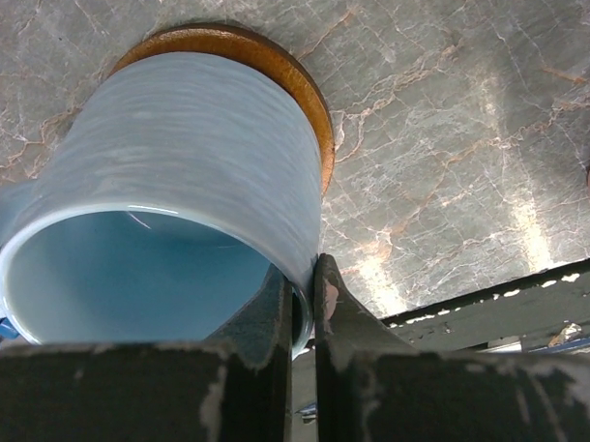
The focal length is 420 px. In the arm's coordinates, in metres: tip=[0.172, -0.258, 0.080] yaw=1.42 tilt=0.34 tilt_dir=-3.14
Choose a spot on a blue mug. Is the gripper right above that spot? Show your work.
Blue mug: at (168, 204)
Where the gripper would land: (313, 174)
Offset right in the image ≈ -0.031 m
Offset up in the image ≈ 0.042 m (measured in the arm's xy plane; from this camera angle, the point appears below the landing spot)
Image right, in the arm's axes = (cos(yaw), sin(yaw)) = (cos(1.42), sin(1.42)) = (0.150, 0.989)
Image up, in the arm's axes = (-sin(yaw), cos(yaw)) = (-0.989, 0.150)
Move = offset right × image right + offset up × image up = -0.031 × (0.150, 0.989) + 0.042 × (-0.989, 0.150) = (-0.046, -0.024) m
Goal = tip + move = (0.172, -0.258) + (-0.046, -0.024) = (0.126, -0.282) m
Length of the move = √((-0.046)² + (-0.024)²) = 0.052 m
Lined up (within 0.02 m)? 0.052 ≥ 0.02, so no
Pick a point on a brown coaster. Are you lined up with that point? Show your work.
Brown coaster: at (225, 41)
Where the gripper would land: (313, 174)
Offset right in the image ≈ -0.034 m
Offset up in the image ≈ 0.065 m
Image right, in the arm's axes = (cos(yaw), sin(yaw)) = (cos(1.42), sin(1.42)) = (0.150, 0.989)
Image up, in the arm's axes = (-sin(yaw), cos(yaw)) = (-0.989, 0.150)
Move = offset right × image right + offset up × image up = -0.034 × (0.150, 0.989) + 0.065 × (-0.989, 0.150) = (-0.069, -0.024) m
Goal = tip + move = (0.172, -0.258) + (-0.069, -0.024) = (0.103, -0.282) m
Length of the move = √((-0.069)² + (-0.024)²) = 0.073 m
Lined up (within 0.02 m)? 0.073 ≥ 0.02, so no
